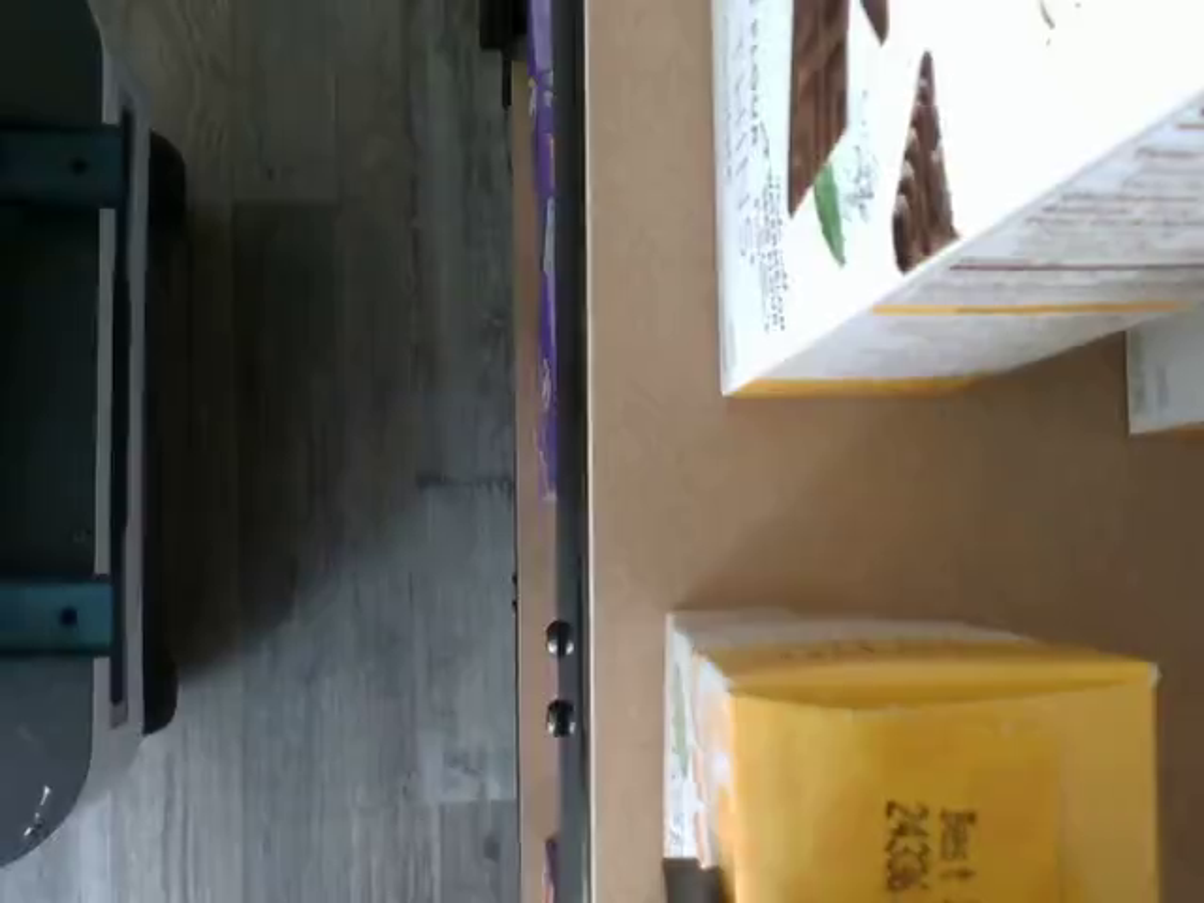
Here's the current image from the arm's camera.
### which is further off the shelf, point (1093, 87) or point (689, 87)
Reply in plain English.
Point (1093, 87) is higher.

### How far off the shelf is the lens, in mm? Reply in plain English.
It's 248 mm up.

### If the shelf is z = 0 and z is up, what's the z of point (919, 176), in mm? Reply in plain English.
It's 123 mm up.

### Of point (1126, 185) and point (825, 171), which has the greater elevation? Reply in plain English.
It's point (1126, 185).

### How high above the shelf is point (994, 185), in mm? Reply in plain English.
Its height is 140 mm.

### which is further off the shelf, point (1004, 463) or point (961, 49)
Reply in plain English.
It's point (961, 49).

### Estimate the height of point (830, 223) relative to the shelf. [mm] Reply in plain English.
It's 89 mm up.

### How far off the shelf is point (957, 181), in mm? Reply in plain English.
It's 133 mm up.

